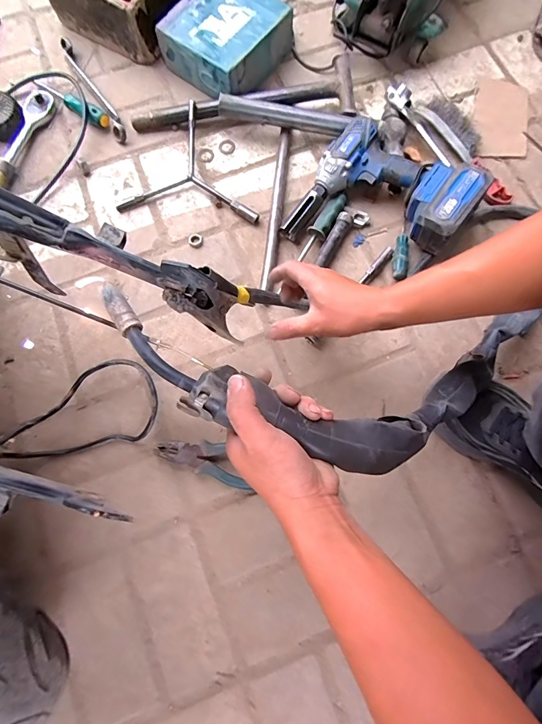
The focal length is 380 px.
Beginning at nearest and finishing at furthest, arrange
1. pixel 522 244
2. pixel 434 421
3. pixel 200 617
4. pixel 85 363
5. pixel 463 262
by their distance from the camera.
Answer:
pixel 522 244
pixel 463 262
pixel 434 421
pixel 200 617
pixel 85 363

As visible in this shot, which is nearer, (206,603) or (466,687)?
(466,687)

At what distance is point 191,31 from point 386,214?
44.5cm

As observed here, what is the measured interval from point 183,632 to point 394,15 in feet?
3.198

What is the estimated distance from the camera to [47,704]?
1.024 ft

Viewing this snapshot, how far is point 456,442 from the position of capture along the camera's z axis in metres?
0.516

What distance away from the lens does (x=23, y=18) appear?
73.3cm

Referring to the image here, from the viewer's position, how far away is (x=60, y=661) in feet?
1.066

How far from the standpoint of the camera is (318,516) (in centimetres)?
27.2

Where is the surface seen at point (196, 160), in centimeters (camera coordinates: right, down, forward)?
(-12.9, -35.0, 65.9)

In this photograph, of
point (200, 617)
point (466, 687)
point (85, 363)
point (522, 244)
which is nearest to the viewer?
point (466, 687)

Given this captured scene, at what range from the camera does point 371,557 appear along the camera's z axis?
0.268 metres

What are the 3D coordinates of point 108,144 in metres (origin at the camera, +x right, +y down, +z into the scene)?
(-0.282, -0.377, 0.658)

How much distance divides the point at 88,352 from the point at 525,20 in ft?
3.296

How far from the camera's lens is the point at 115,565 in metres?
0.503

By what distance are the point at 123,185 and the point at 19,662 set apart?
2.096 feet

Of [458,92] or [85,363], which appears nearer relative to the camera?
[85,363]

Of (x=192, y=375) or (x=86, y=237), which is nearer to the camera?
(x=86, y=237)

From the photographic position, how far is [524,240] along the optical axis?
311 mm

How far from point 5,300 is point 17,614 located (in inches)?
18.81

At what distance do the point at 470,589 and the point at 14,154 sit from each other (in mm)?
969

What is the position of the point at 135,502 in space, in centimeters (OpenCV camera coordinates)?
(-18.4, 19.1, 51.7)

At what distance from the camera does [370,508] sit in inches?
20.42
